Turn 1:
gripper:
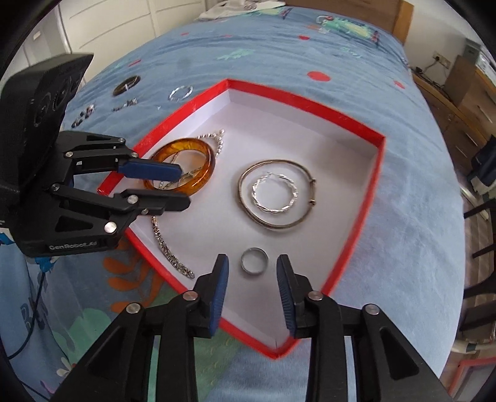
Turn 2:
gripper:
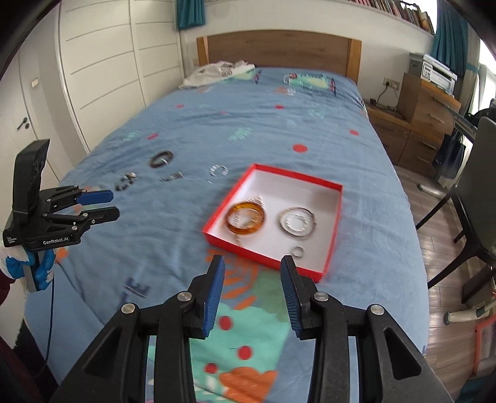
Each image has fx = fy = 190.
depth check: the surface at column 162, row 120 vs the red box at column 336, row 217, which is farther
the surface at column 162, row 120
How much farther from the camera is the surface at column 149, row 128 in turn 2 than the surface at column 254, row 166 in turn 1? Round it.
53 centimetres
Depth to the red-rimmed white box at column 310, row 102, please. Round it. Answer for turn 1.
17 centimetres
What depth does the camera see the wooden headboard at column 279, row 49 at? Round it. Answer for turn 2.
123 centimetres
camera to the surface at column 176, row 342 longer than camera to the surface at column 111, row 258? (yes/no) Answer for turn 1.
no
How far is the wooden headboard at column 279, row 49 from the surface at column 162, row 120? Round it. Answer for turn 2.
129 centimetres
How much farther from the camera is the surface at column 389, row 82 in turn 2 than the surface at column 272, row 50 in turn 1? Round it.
76 centimetres
